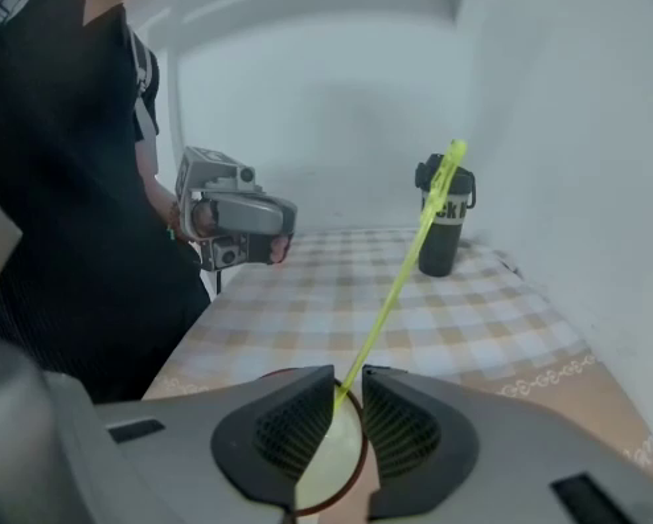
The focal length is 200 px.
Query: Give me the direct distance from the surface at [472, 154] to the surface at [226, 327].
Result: ~719 millimeters
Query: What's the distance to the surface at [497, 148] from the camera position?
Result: It's roughly 334 millimeters from the lens.
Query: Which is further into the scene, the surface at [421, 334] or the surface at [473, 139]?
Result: The surface at [473, 139], it's more distant.
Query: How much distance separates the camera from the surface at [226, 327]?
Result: It's roughly 294 millimeters from the lens.
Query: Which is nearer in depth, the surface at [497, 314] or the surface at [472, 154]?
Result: Closer: the surface at [497, 314]
